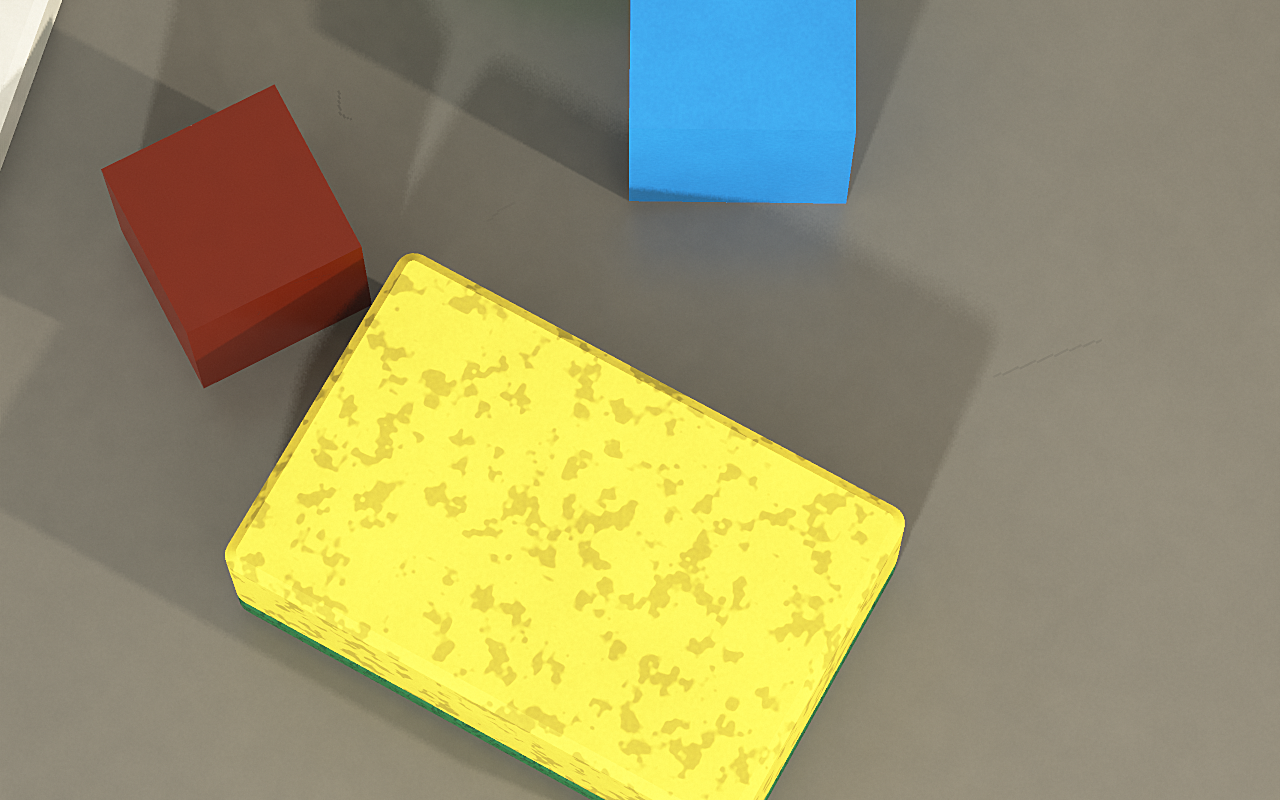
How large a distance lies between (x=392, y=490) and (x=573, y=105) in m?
0.093

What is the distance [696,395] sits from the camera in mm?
837

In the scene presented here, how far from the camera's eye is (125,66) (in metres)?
0.854

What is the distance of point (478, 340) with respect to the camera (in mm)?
805

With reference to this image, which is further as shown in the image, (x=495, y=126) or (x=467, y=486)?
(x=495, y=126)

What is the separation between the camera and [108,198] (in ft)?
2.778

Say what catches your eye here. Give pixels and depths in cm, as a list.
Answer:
- sponge (561,550): 79.5 cm

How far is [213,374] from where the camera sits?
0.832 meters

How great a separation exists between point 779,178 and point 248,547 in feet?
0.389

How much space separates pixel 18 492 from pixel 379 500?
0.074 metres

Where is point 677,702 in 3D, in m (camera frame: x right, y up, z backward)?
(0.006, -0.051, -0.788)

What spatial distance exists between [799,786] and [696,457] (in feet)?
0.206

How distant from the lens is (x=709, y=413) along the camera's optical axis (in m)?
0.803

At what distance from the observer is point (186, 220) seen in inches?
31.89

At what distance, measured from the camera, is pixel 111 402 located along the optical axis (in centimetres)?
83.6

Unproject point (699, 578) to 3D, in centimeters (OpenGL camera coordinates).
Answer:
(1.0, -3.0, -79.4)
